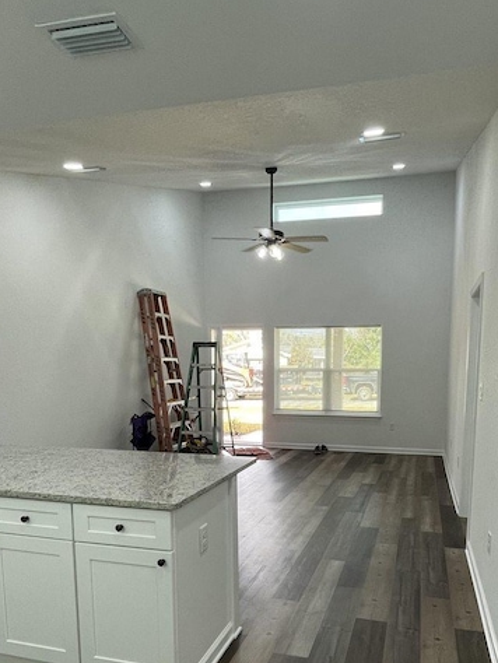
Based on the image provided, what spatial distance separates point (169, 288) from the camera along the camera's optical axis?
294 inches

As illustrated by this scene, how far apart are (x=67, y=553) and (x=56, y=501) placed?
0.22 metres

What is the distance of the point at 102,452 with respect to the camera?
283 centimetres

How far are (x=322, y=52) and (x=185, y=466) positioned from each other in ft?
6.29

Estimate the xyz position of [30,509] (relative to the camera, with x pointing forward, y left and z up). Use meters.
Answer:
(2.07, 0.90, -0.76)

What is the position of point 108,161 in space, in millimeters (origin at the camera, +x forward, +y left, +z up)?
(5115, 1252, 1475)

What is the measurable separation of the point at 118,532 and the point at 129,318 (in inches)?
194

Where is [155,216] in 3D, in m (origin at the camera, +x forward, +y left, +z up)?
(7.25, 1.20, 1.44)

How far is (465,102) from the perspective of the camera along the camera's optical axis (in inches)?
146

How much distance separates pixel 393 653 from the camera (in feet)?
6.99

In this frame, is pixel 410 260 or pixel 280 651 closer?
pixel 280 651

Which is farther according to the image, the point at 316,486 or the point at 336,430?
the point at 336,430

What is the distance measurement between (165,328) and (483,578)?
5.27 m

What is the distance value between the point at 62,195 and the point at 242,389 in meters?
3.82

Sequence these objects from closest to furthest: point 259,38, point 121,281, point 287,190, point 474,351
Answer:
point 259,38 → point 474,351 → point 121,281 → point 287,190

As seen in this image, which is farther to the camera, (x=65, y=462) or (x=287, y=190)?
(x=287, y=190)

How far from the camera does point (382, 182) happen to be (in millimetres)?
7292

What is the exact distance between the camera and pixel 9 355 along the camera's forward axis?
16.0ft

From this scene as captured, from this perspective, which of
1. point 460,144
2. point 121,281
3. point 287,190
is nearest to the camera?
point 460,144

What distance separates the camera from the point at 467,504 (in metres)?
3.87

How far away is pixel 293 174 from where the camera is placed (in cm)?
678

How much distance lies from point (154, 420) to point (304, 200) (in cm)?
381

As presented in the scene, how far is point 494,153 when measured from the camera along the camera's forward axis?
339 cm
